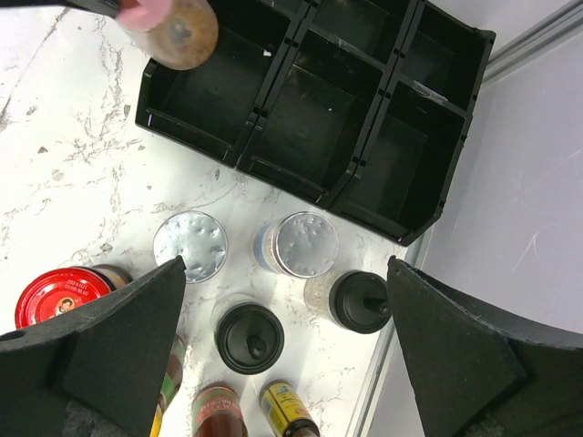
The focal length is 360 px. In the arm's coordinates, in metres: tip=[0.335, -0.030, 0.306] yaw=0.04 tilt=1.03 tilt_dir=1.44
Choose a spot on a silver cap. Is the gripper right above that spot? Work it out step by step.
Silver cap: at (191, 234)
Where the gripper would land: (223, 271)
Error right in the image ≈ -0.038 m
Error up in the image ≈ 0.029 m
Image right, in the arm's axes = (cos(yaw), sin(yaw)) = (cos(0.04), sin(0.04)) = (0.999, 0.040)
Image up, in the arm's axes = (-sin(yaw), cos(yaw)) = (-0.040, 0.999)
Move = error right × image right + error up × image up = -0.038 × (0.999, 0.040) + 0.029 × (-0.040, 0.999) = (-0.039, 0.027) m
Goal = tip + move = (0.335, -0.030) + (-0.039, 0.027) = (0.296, -0.003) m
Length of the move = √((-0.039)² + 0.027²) = 0.047 m
Lined up (within 0.02 m)? 0.047 ≥ 0.02, so no
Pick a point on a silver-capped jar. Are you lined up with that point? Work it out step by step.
Silver-capped jar: at (298, 246)
Where the gripper would land: (223, 271)
Error right in the image ≈ 0.049 m
Error up in the image ≈ 0.020 m
Image right, in the arm's axes = (cos(yaw), sin(yaw)) = (cos(0.04), sin(0.04)) = (0.999, 0.040)
Image up, in the arm's axes = (-sin(yaw), cos(yaw)) = (-0.040, 0.999)
Move = error right × image right + error up × image up = 0.049 × (0.999, 0.040) + 0.020 × (-0.040, 0.999) = (0.048, 0.022) m
Goal = tip + move = (0.335, -0.030) + (0.048, 0.022) = (0.383, -0.008) m
Length of the move = √(0.048² + 0.022²) = 0.053 m
Lined up (within 0.02 m)? 0.053 ≥ 0.02, so no
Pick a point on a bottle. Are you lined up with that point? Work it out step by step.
Bottle: at (217, 416)
Where the gripper would land: (223, 271)
Error right in the image ≈ -0.010 m
Error up in the image ≈ -0.134 m
Image right, in the arm's axes = (cos(yaw), sin(yaw)) = (cos(0.04), sin(0.04)) = (0.999, 0.040)
Image up, in the arm's axes = (-sin(yaw), cos(yaw)) = (-0.040, 0.999)
Move = error right × image right + error up × image up = -0.010 × (0.999, 0.040) + (-0.134) × (-0.040, 0.999) = (-0.005, -0.134) m
Goal = tip + move = (0.335, -0.030) + (-0.005, -0.134) = (0.330, -0.164) m
Length of the move = √((-0.005)² + (-0.134)²) = 0.134 m
Lined up (within 0.02 m)? 0.134 ≥ 0.02, so no
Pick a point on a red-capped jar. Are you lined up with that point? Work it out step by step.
Red-capped jar: at (59, 290)
Where the gripper would land: (223, 271)
Error right in the image ≈ -0.132 m
Error up in the image ≈ -0.014 m
Image right, in the arm's axes = (cos(yaw), sin(yaw)) = (cos(0.04), sin(0.04)) = (0.999, 0.040)
Image up, in the arm's axes = (-sin(yaw), cos(yaw)) = (-0.040, 0.999)
Move = error right × image right + error up × image up = -0.132 × (0.999, 0.040) + (-0.014) × (-0.040, 0.999) = (-0.131, -0.019) m
Goal = tip + move = (0.335, -0.030) + (-0.131, -0.019) = (0.204, -0.049) m
Length of the move = √((-0.131)² + (-0.019)²) = 0.132 m
Lined up (within 0.02 m)? 0.132 ≥ 0.02, so no
